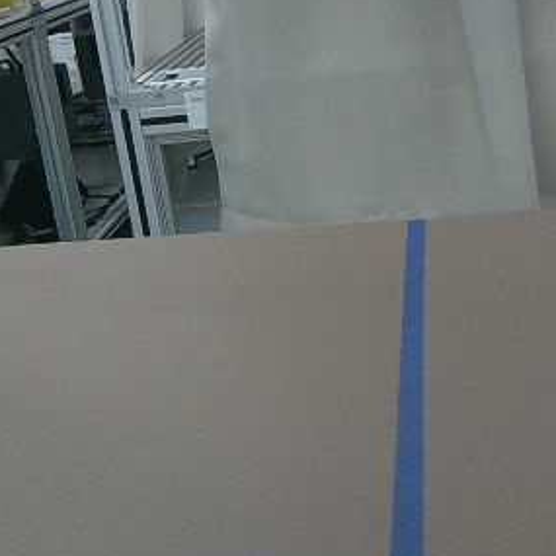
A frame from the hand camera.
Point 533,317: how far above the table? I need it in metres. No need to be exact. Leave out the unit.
0.00

